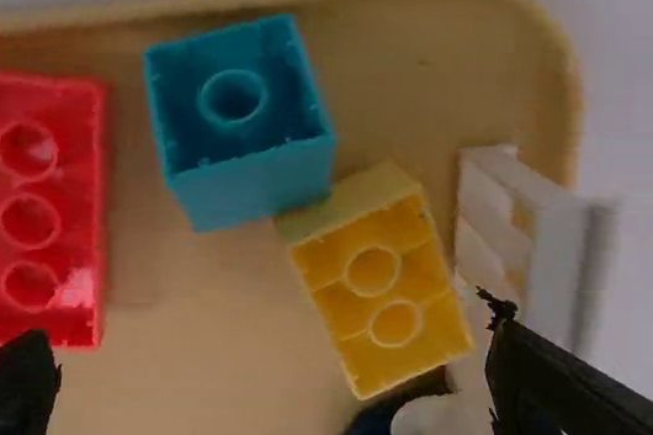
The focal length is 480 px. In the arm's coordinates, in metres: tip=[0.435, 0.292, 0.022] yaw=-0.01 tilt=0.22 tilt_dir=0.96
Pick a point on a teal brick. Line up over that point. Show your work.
Teal brick: at (235, 164)
Where the gripper would land: (253, 263)
Gap right in the image ≈ -0.006 m
Gap up in the image ≈ 0.036 m
Image right, in the arm's axes = (cos(yaw), sin(yaw)) = (cos(-0.01), sin(-0.01)) = (1.000, -0.010)
Image up, in the arm's axes = (-sin(yaw), cos(yaw)) = (0.010, 1.000)
Move = gap right × image right + gap up × image up = -0.006 × (1.000, -0.010) + 0.036 × (0.010, 1.000) = (-0.006, 0.036) m
Goal = tip + move = (0.435, 0.292) + (-0.006, 0.036) = (0.429, 0.328) m
Length of the move = √((-0.006)² + 0.036²) = 0.036 m
Lined up before moving (within 0.02 m)? 0.036 ≥ 0.02, so no
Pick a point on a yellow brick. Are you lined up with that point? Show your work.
Yellow brick: at (388, 300)
Where the gripper would land: (253, 263)
Gap right in the image ≈ 0.030 m
Gap up in the image ≈ -0.001 m
Image right, in the arm's axes = (cos(yaw), sin(yaw)) = (cos(-0.01), sin(-0.01)) = (1.000, -0.010)
Image up, in the arm's axes = (-sin(yaw), cos(yaw)) = (0.010, 1.000)
Move = gap right × image right + gap up × image up = 0.030 × (1.000, -0.010) + (-0.001) × (0.010, 1.000) = (0.030, -0.001) m
Goal = tip + move = (0.435, 0.292) + (0.030, -0.001) = (0.465, 0.291) m
Length of the move = √(0.030² + (-0.001)²) = 0.030 m
Lined up (within 0.02 m)? 0.030 ≥ 0.02, so no
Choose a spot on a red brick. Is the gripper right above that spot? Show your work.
Red brick: at (60, 245)
Where the gripper would land: (253, 263)
Gap right in the image ≈ -0.047 m
Gap up in the image ≈ 0.013 m
Image right, in the arm's axes = (cos(yaw), sin(yaw)) = (cos(-0.01), sin(-0.01)) = (1.000, -0.010)
Image up, in the arm's axes = (-sin(yaw), cos(yaw)) = (0.010, 1.000)
Move = gap right × image right + gap up × image up = -0.047 × (1.000, -0.010) + 0.013 × (0.010, 1.000) = (-0.047, 0.013) m
Goal = tip + move = (0.435, 0.292) + (-0.047, 0.013) = (0.388, 0.305) m
Length of the move = √((-0.047)² + 0.013²) = 0.049 m
Lined up (within 0.02 m)? 0.049 ≥ 0.02, so no
